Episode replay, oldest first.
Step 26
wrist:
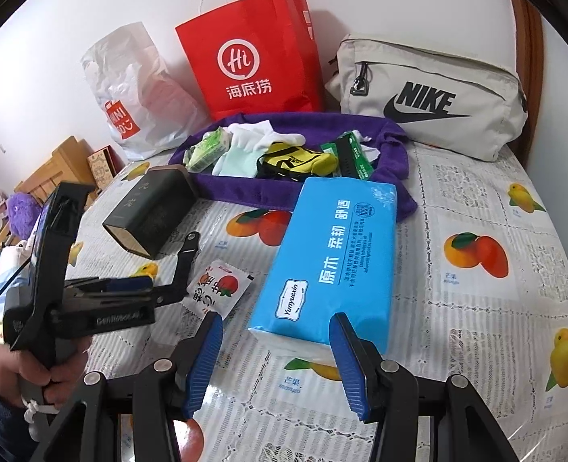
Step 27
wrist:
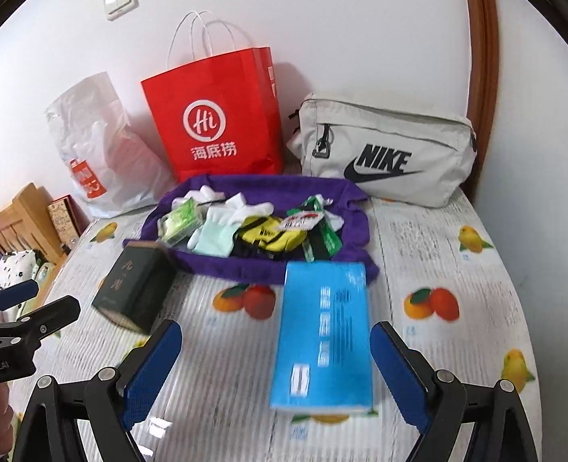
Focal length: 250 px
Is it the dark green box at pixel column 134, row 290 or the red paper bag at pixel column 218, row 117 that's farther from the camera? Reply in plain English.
The more distant is the red paper bag.
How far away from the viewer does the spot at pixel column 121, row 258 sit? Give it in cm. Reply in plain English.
30.5 cm.
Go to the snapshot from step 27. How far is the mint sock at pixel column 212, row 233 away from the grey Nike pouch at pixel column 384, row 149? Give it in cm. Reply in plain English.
roughly 31.4 cm
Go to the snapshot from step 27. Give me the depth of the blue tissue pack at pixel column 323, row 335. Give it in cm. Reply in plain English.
Looks like 20.6 cm.
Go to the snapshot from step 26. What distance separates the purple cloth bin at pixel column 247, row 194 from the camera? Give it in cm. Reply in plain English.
Estimated at 30.4 cm.
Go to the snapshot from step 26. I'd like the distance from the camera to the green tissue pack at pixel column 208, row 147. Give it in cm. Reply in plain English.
Around 34.8 cm.
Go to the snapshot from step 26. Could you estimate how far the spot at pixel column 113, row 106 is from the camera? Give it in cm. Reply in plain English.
Somewhere near 38.9 cm.
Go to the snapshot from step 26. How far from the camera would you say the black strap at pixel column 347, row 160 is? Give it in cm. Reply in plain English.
Looks like 31.5 cm.
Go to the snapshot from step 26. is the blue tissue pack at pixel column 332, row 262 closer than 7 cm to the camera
No
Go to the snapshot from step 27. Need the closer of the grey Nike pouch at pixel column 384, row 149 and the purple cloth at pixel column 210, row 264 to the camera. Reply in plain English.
The purple cloth is closer to the camera.
